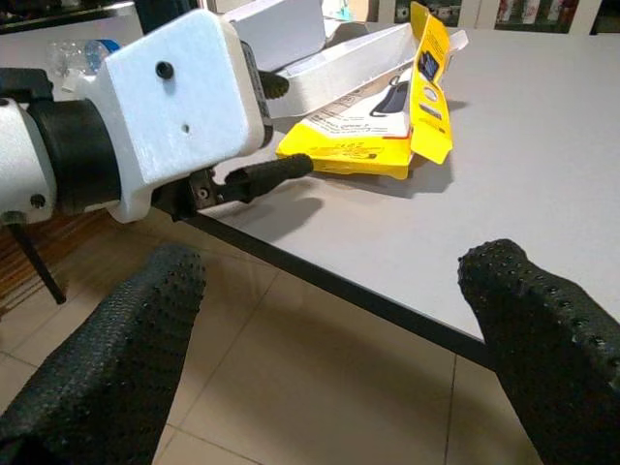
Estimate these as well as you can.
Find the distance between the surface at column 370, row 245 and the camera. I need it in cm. about 21.7 centimeters
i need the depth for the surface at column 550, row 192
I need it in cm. about 24.6 centimeters
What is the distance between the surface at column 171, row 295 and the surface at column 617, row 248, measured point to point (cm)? about 22.3 centimeters
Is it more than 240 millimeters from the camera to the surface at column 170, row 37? no
